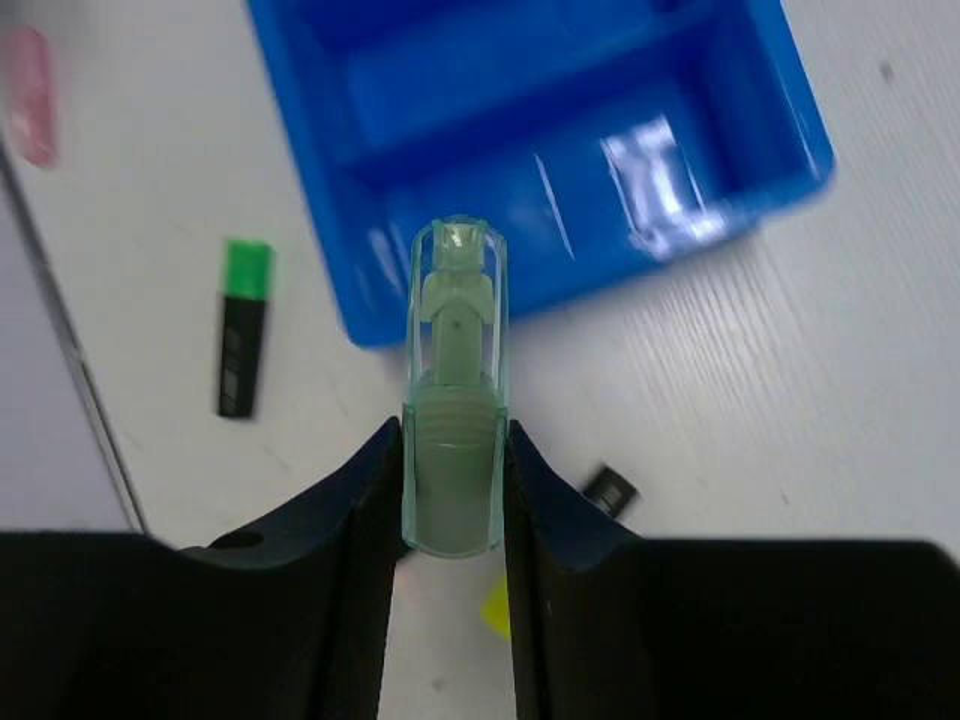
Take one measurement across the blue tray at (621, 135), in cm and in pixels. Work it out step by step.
Physical span ≈ 19.7 cm
Edges: (301, 176), (800, 61)
Span in pixels = √((800 − 301)² + (176 − 61)²) = 512 px
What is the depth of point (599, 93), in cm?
27.9
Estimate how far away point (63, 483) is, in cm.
38.1
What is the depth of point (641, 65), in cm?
26.2
